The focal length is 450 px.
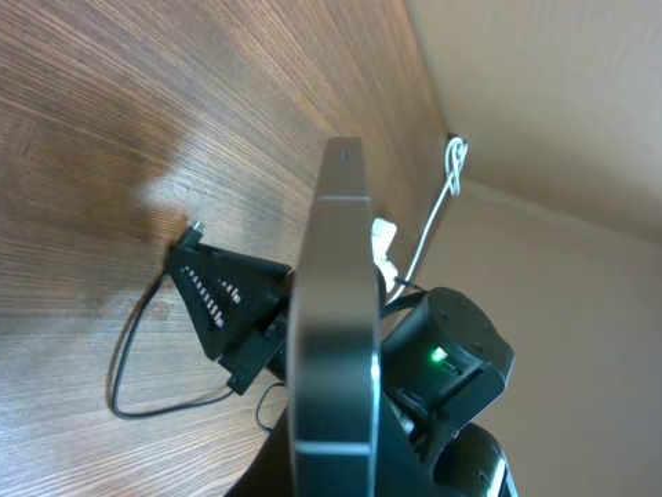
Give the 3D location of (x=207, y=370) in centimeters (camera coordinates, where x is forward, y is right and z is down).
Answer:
(43.9, -12.0, 11.9)

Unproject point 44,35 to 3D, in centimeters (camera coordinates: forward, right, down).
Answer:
(21.0, -13.4, -9.9)

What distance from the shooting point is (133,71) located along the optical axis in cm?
25.4

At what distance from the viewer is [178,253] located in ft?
1.037

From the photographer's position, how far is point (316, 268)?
0.217 feet

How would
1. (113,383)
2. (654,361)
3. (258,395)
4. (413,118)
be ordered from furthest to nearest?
1. (654,361)
2. (413,118)
3. (258,395)
4. (113,383)

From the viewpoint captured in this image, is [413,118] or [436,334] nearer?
[436,334]

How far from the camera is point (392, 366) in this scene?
0.275 metres

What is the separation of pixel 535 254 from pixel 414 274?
26.5cm

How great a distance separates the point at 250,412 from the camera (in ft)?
1.836

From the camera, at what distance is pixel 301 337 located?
0.058 m

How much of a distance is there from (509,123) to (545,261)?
401 mm

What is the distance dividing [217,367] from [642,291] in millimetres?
850

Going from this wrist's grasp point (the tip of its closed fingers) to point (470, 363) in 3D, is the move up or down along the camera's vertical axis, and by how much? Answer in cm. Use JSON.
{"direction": "down", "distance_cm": 3.1}

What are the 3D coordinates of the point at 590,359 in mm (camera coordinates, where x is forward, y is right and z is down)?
(886, 525, 225)

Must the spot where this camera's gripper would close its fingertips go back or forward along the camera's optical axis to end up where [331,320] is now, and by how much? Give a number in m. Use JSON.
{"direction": "back", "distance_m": 0.036}

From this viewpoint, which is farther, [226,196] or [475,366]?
[226,196]

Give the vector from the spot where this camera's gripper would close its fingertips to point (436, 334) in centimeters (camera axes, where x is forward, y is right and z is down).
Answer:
(15.8, 5.9, 1.5)

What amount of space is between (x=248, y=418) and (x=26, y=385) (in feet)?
1.083

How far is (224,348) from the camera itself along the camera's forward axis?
0.291 meters

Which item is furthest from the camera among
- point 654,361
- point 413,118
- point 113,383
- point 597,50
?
point 654,361

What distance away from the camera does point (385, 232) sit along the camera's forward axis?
67.4 cm

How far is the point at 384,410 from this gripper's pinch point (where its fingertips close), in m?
0.018

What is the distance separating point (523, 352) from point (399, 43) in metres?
0.706

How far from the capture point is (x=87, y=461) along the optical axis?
1.132 feet

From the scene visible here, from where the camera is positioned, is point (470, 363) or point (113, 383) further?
point (113, 383)

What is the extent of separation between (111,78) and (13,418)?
21.2 centimetres
